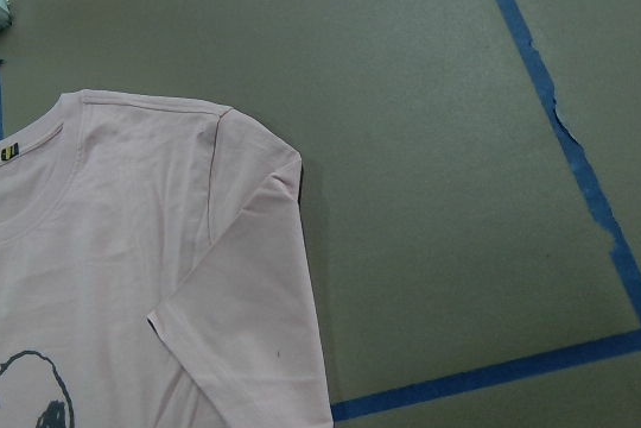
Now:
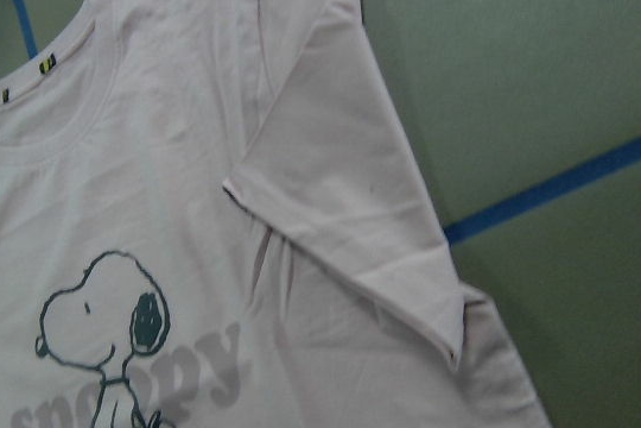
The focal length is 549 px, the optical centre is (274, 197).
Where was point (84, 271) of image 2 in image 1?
[2, 365]
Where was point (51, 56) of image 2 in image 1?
[15, 145]
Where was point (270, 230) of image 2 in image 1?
[182, 369]
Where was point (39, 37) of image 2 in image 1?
[8, 122]
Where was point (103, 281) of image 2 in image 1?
[18, 379]
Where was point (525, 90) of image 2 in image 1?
[421, 299]
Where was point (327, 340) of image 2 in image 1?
out of view
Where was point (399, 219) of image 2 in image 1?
[296, 389]
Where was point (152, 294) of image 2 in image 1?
[62, 403]
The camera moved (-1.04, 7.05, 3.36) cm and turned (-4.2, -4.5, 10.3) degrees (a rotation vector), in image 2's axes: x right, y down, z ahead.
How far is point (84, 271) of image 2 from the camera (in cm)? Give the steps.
In image 1: (2, 365)
Lens distortion: small
With the camera's turn undone = (2, 365) rotated by (4.2, 4.5, -10.3) degrees = (87, 357)
Disparity in y = 357 - 271 = 86 px
Pixels from centre = 357 - 197 = 160 px
Depth = (focal length * move down - pixels from centre * move ahead) / disparity = (549 * 7.05 - 160 * 3.36) / 86 = (3870.45 - 537.6) / 86 = 3332.85 / 86 = 38.8 cm
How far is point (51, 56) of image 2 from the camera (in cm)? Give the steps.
In image 1: (15, 145)
Lens distortion: small
With the camera's turn undone = (15, 145) rotated by (4.2, 4.5, -10.3) degrees = (56, 149)
Disparity in y = 149 - 56 = 93 px
Pixels from centre = 149 - 197 = -48 px
Depth = (focal length * move down - pixels from centre * move ahead) / disparity = (549 * 7.05 - (-48) * 3.36) / 93 = (3870.45 - (-161.28)) / 93 = 4031.73 / 93 = 43.4 cm
